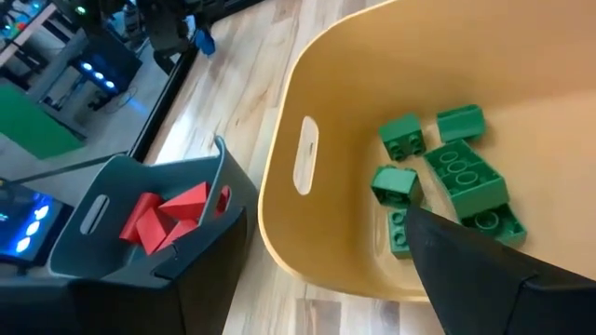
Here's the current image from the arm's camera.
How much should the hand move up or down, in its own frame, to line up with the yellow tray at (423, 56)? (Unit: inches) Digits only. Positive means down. -2.3
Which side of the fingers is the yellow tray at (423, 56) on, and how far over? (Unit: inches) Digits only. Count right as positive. +3.2
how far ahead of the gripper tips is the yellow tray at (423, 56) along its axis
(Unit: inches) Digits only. 5.8
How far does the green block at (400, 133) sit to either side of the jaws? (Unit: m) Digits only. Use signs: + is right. +0.072
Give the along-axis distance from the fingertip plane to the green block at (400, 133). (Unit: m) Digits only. 0.149
